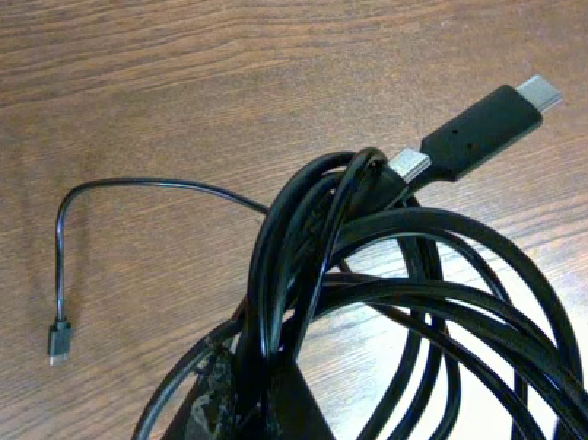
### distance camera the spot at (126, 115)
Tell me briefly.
The camera is separated from the spot at (126, 115) by 24 cm.

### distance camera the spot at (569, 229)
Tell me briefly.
The camera is separated from the spot at (569, 229) by 37 cm.

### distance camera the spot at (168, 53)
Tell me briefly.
The camera is separated from the spot at (168, 53) by 25 cm.

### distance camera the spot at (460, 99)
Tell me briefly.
The camera is separated from the spot at (460, 99) by 32 cm.

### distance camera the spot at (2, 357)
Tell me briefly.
The camera is separated from the spot at (2, 357) by 22 cm.

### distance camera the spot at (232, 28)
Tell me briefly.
The camera is separated from the spot at (232, 28) by 26 cm.

